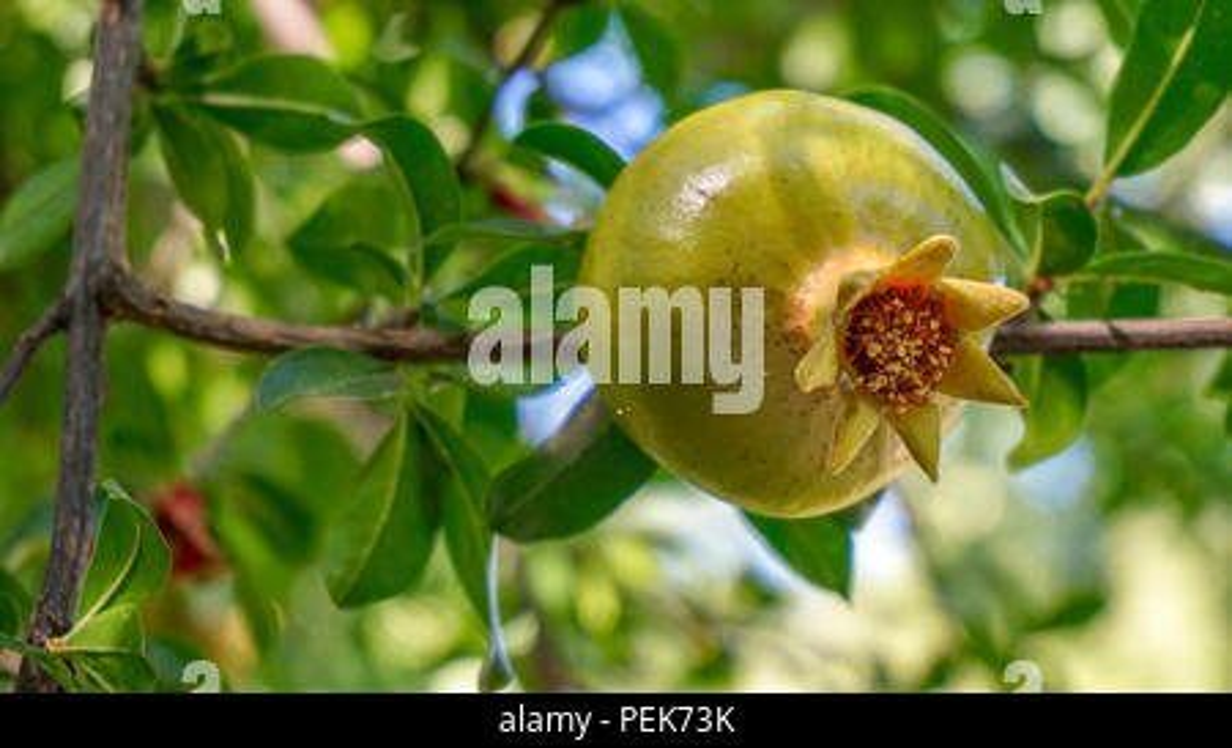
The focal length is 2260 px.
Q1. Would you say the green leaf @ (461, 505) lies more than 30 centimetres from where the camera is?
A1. Yes.

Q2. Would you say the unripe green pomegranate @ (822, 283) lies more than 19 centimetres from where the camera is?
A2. Yes.

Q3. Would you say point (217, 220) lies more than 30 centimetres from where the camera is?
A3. Yes.

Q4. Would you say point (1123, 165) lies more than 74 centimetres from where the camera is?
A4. No.

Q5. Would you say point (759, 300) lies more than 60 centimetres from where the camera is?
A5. No.

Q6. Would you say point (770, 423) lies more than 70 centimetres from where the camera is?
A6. No.

